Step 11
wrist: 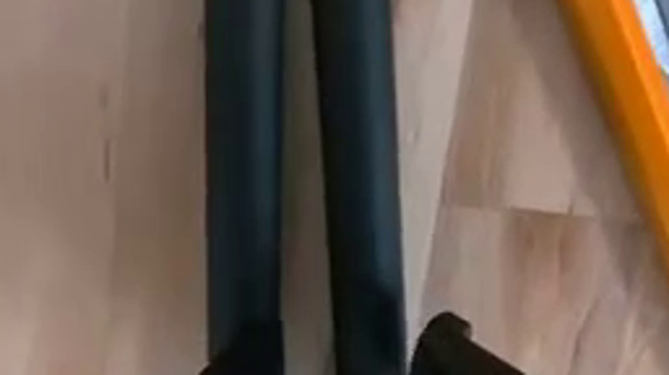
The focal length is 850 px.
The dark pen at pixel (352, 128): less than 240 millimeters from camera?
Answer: yes
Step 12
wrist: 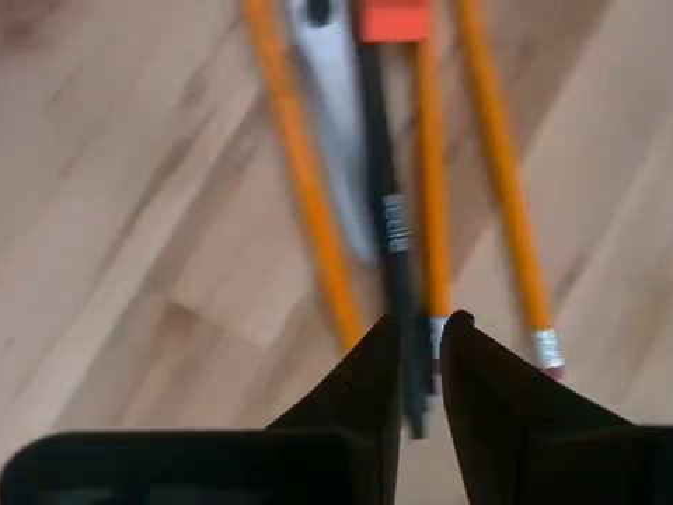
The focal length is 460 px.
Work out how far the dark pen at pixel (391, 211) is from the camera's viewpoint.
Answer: approximately 145 millimeters
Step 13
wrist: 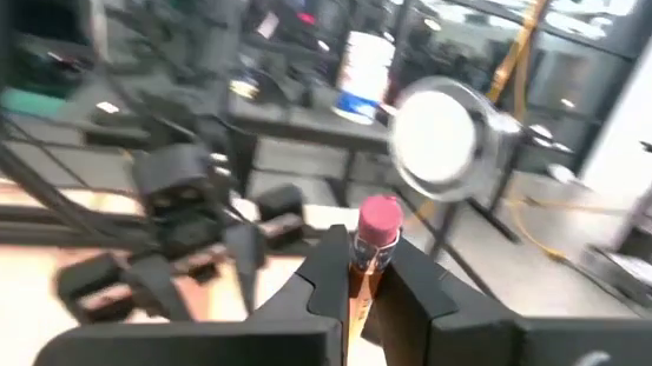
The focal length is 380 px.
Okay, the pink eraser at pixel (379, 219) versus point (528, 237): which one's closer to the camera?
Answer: the pink eraser at pixel (379, 219)
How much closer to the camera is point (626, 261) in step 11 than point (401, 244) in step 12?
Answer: 28 millimeters
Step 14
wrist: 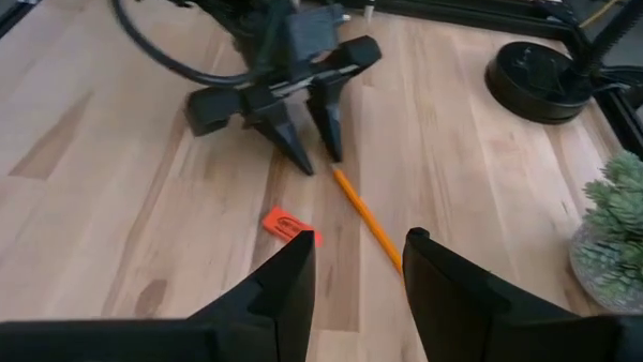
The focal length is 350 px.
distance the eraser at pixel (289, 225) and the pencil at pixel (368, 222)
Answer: approximately 68 millimeters
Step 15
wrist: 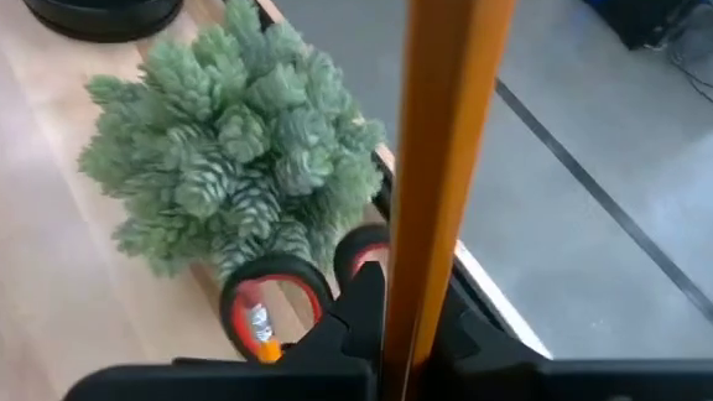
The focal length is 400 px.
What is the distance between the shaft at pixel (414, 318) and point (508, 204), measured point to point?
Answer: approximately 1540 millimeters
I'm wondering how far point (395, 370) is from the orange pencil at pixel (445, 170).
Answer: approximately 40 millimeters
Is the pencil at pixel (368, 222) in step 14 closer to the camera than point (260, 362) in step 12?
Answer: no
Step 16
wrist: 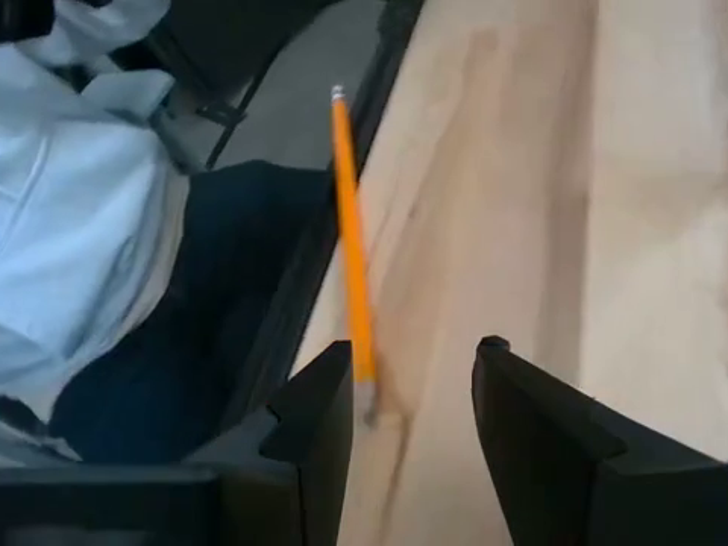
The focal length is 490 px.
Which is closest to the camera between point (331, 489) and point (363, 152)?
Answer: point (331, 489)
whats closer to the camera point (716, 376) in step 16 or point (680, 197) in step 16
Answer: point (716, 376) in step 16
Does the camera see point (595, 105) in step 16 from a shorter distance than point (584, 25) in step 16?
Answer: yes
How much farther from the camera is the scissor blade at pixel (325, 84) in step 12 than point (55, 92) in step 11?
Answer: 35 millimeters
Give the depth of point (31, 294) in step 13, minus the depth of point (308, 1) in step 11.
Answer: 340 millimeters
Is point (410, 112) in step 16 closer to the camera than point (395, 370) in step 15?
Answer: no
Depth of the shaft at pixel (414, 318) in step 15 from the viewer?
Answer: approximately 61 millimeters
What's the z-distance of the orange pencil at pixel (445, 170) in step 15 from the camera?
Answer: approximately 46 millimeters
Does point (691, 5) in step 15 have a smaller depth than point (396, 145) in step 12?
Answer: no
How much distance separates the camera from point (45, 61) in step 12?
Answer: approximately 134 millimeters
